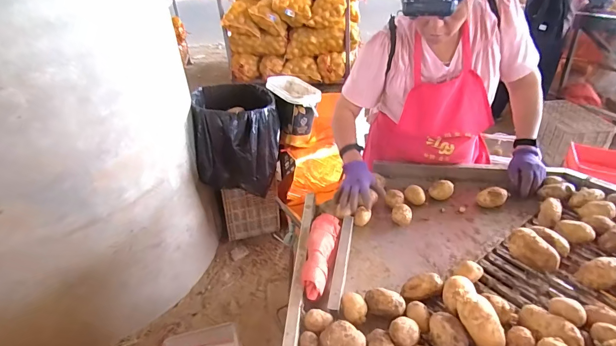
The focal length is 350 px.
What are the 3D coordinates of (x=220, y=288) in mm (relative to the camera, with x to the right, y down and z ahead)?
(-456, 601, 1837)

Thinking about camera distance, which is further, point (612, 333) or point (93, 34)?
point (93, 34)

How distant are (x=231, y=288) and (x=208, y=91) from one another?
1.073 m

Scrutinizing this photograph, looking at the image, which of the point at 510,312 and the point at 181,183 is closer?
the point at 510,312

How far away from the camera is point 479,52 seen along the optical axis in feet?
3.205

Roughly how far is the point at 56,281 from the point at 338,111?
4.101ft

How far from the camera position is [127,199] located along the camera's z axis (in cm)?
135.5

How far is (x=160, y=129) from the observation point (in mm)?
1396

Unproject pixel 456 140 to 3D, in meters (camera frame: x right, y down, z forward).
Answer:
(0.450, -0.099, 1.070)

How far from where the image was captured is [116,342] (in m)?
1.565

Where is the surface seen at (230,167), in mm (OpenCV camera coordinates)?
(-378, -27, 1716)

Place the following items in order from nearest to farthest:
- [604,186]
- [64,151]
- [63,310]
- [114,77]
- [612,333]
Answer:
1. [612,333]
2. [604,186]
3. [64,151]
4. [114,77]
5. [63,310]

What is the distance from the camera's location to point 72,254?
4.277 ft

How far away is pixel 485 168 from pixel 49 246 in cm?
151.3

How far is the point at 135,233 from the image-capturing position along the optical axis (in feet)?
4.676

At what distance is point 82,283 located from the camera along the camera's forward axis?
141.1 centimetres

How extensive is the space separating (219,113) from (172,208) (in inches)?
18.62

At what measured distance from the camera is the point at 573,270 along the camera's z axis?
0.808m

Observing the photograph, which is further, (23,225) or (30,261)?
(30,261)

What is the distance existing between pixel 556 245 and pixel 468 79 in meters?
0.486

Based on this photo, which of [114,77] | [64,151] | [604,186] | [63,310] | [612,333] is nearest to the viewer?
[612,333]

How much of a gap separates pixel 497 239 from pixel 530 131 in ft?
1.279

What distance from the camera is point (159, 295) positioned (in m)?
1.623
